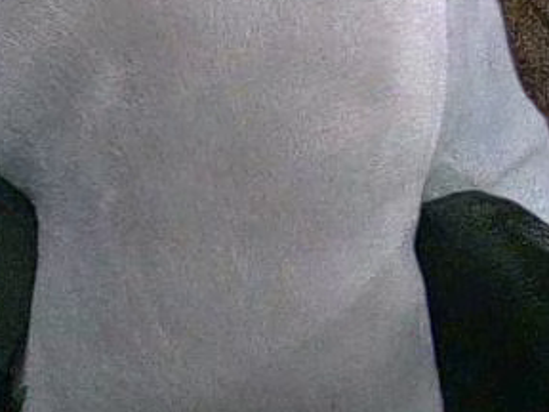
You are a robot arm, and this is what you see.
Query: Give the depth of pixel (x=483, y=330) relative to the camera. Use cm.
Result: 8.2 cm
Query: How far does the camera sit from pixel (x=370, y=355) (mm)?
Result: 84 mm
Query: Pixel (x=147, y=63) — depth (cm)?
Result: 8.1 cm
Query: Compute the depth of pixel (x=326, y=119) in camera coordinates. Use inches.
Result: 3.2 in
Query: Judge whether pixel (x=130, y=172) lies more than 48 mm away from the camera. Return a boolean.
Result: true
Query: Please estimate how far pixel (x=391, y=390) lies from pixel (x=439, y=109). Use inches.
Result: 1.2 in
